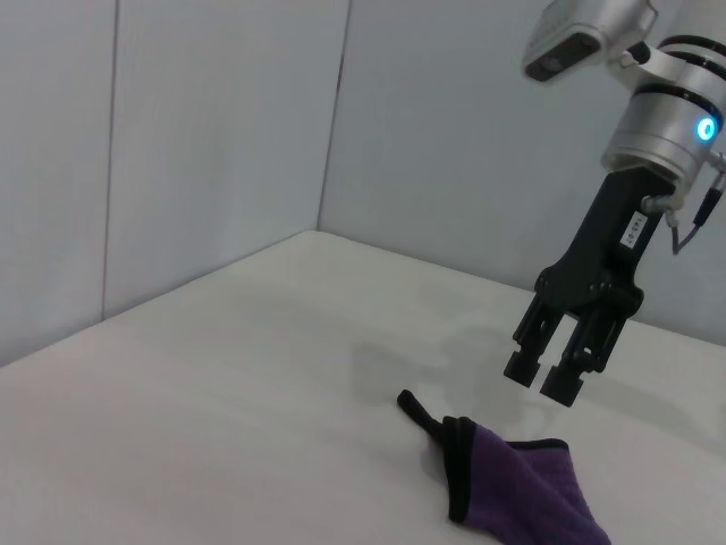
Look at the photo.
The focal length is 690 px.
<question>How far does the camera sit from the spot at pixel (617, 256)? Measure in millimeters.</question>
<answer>436 millimeters.</answer>
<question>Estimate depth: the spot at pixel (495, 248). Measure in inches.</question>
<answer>33.2 inches.</answer>
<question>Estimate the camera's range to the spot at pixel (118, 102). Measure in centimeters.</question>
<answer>52.5 centimeters.</answer>
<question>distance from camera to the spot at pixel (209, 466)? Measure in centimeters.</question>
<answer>42.5 centimeters.</answer>
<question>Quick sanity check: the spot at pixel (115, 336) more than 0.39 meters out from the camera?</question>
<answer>Yes.</answer>
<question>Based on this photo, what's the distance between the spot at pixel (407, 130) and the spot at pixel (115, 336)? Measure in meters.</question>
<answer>0.445 meters.</answer>
